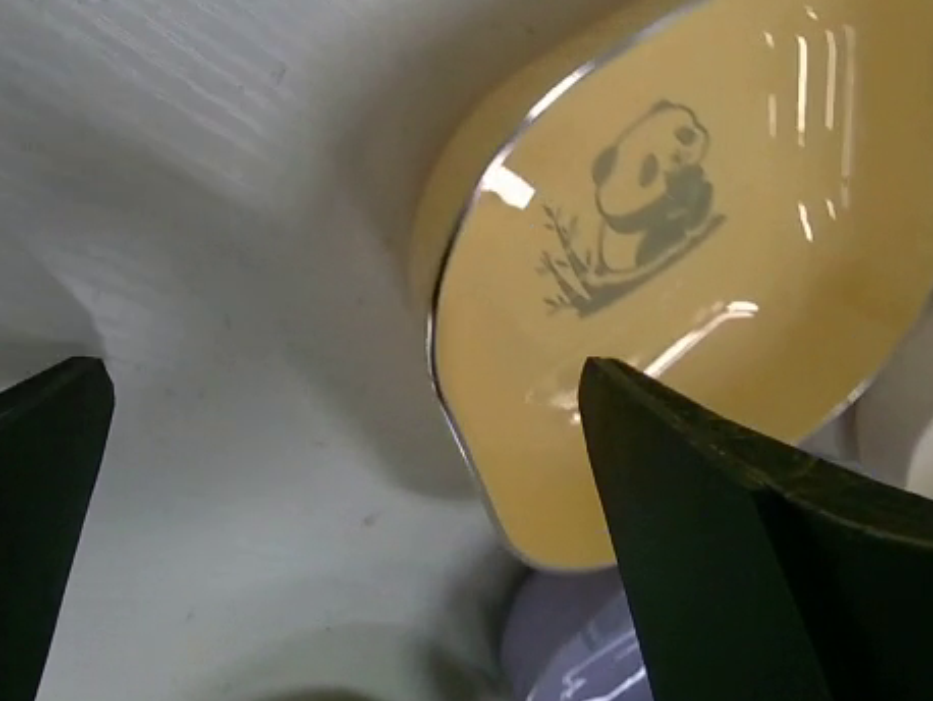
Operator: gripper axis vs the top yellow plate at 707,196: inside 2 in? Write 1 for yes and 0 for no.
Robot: 0
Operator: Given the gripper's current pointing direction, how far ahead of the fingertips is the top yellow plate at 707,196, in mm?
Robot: Something like 63 mm.
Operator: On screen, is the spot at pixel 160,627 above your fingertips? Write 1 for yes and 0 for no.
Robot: 0.
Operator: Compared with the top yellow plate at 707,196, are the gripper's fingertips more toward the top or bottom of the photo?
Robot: The gripper's fingertips are closer to the bottom edge than the top yellow plate at 707,196.
